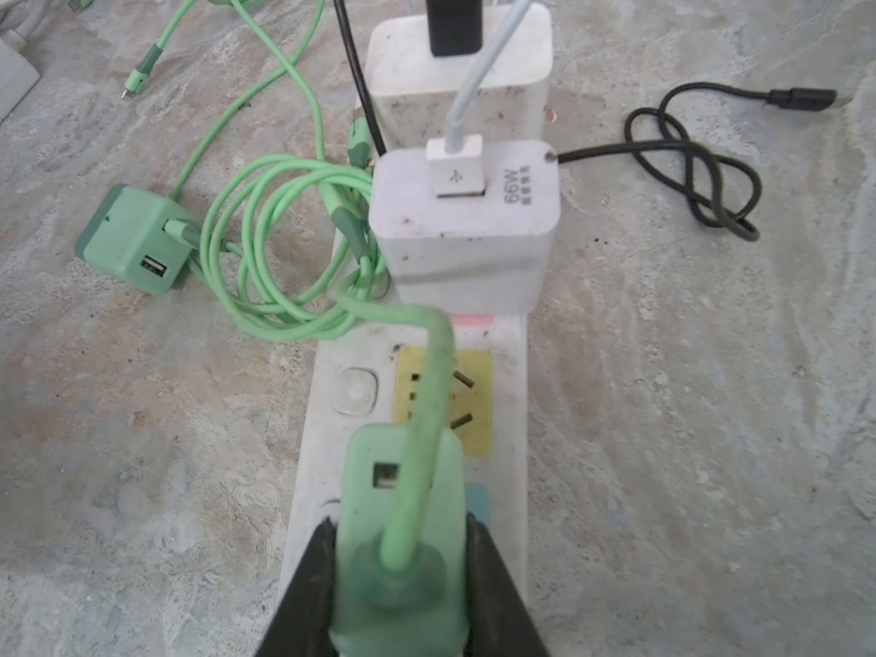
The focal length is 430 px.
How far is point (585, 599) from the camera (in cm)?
14.9
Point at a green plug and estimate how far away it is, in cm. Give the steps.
Position in the image: (140, 232)
Edges: (95, 212), (185, 263)
Span in pixels = √((185 - 95)² + (263 - 212)²) = 103 px
Physical span ≈ 5.1 cm
Depth = focal length × physical span / span in pixels = 430 × 5.1 / 103 = 21.3 cm
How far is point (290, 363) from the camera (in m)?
0.199
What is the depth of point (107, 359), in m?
0.216
